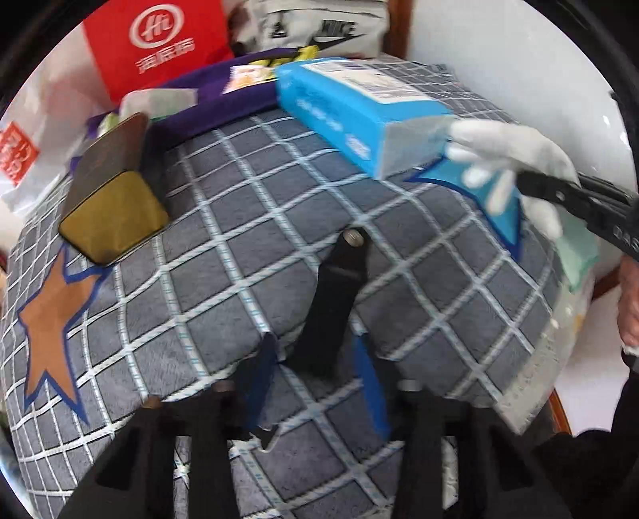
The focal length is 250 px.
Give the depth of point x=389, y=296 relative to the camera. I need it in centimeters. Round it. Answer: 13 cm.
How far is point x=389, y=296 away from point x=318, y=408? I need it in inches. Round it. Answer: I get 3 in.
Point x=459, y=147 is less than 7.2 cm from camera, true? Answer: No.
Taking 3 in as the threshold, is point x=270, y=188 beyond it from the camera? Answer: Yes.
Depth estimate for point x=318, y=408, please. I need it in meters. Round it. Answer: Around 0.11 m.
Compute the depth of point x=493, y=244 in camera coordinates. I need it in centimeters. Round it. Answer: It's roughly 15 cm from the lens.
